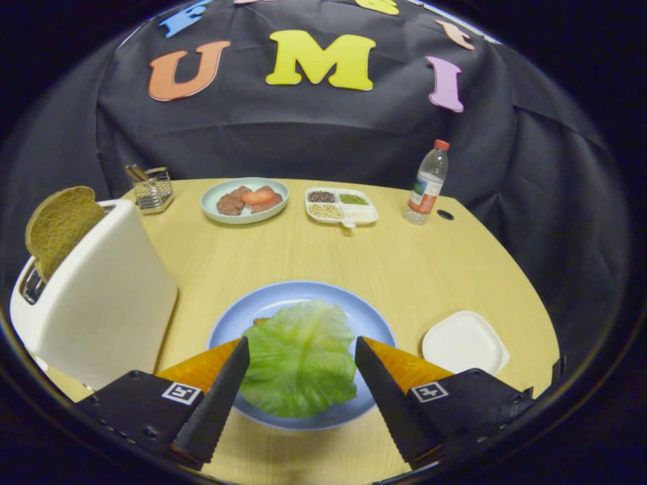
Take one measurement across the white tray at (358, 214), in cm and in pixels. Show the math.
True size ≈ 16.9 cm
Edge pixels: (305, 204), (377, 211)
Size in the image = √((377 - 305)² + (211 - 204)²) = 72 px
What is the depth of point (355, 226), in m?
0.45
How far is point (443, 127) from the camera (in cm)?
59.2
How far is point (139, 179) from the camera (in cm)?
35.5
